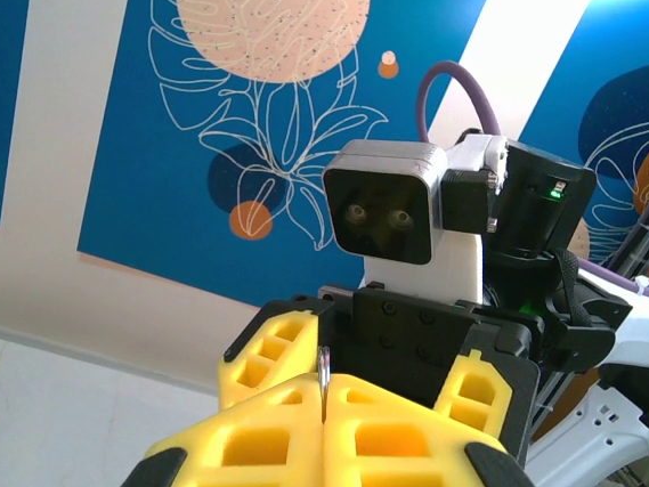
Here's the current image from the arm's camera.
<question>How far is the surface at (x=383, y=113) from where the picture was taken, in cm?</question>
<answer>60.1 centimetres</answer>
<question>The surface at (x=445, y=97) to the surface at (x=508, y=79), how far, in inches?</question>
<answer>3.4 inches</answer>
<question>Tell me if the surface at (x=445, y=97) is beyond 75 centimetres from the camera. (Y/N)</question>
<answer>N</answer>
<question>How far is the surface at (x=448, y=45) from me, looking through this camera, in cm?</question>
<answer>57.1 centimetres</answer>
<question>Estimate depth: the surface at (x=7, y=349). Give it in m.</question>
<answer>0.611 metres</answer>
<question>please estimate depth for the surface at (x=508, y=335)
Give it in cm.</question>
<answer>15.8 centimetres</answer>
